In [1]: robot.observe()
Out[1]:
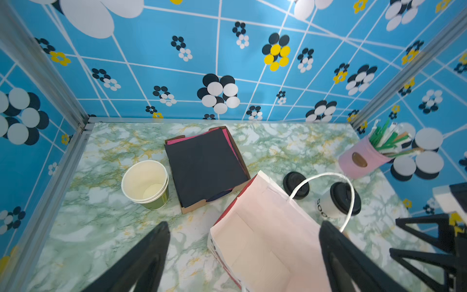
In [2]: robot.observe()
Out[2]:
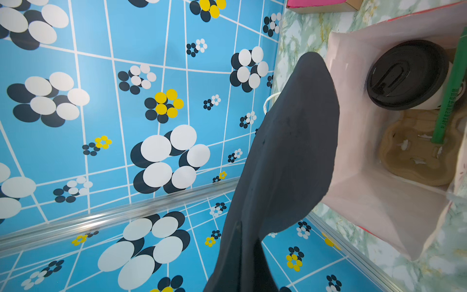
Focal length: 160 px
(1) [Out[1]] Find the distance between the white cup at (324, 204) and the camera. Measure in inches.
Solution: 20.0
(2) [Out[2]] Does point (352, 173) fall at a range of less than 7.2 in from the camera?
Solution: no
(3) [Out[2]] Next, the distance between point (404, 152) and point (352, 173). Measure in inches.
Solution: 4.9
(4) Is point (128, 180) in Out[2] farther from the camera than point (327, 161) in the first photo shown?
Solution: no
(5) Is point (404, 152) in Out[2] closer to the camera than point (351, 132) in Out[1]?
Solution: yes
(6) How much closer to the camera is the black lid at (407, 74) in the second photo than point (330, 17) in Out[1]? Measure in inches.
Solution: 9.7
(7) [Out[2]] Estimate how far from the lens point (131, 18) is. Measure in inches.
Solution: 16.1
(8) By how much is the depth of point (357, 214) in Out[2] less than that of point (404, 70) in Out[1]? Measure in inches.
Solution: 17.5
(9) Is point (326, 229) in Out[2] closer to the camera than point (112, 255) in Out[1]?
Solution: no
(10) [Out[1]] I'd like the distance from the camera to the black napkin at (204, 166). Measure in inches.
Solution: 19.6
